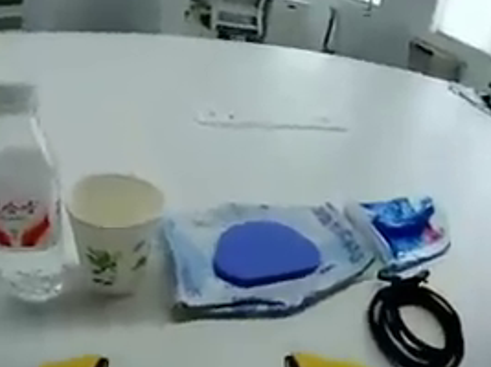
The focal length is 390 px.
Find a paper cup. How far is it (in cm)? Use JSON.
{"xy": [113, 230], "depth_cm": 25.4}
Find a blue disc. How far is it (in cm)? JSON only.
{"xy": [263, 252], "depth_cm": 35.7}
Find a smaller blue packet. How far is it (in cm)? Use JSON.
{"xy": [403, 226], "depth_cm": 41.0}
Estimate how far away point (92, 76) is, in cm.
72.2
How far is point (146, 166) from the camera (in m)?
0.47
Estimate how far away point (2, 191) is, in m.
0.22
